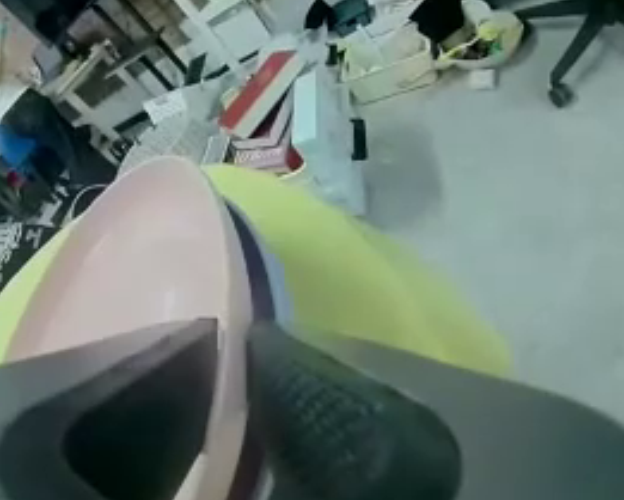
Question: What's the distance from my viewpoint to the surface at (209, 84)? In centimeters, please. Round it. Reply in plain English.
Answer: Looking through the camera, the surface at (209, 84) is about 149 cm away.

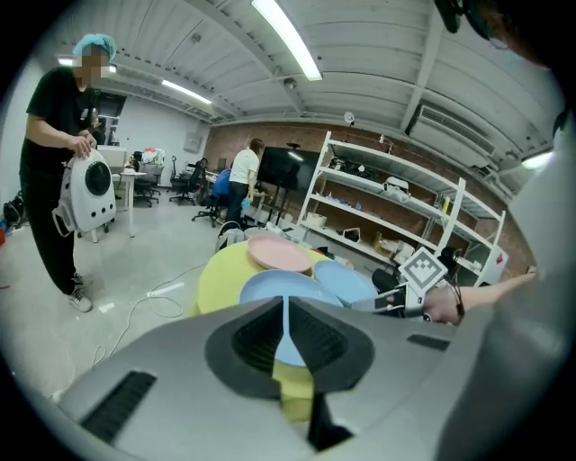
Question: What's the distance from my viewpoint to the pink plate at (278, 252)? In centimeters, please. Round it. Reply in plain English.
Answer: Looking through the camera, the pink plate at (278, 252) is about 54 cm away.

